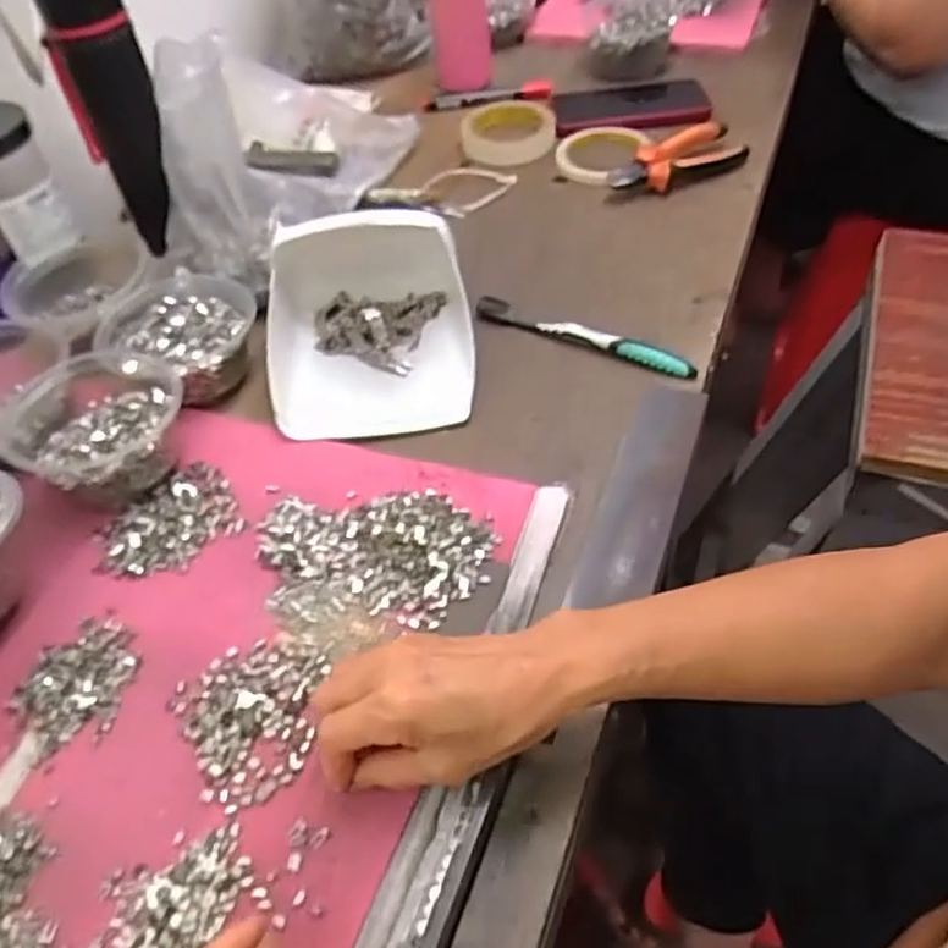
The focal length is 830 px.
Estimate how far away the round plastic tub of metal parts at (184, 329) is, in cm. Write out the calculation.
Edge pixels: (118, 306), (244, 381)
True size across the line of sight: about 11.5 cm
Apparent size = sqrt((244 - 118)^2 + (381 - 306)^2) = 147 px
Depth = focal length * true size / apparent size = 830 * 11.5 / 147 = 64.9 cm
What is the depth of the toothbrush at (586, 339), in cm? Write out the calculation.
Edge pixels: (477, 304), (697, 371)
True size across the line of sight: about 18.2 cm
Apparent size = sqrt((697 - 477)^2 + (371 - 304)^2) = 230 px
Depth = focal length * true size / apparent size = 830 * 18.2 / 230 = 65.7 cm
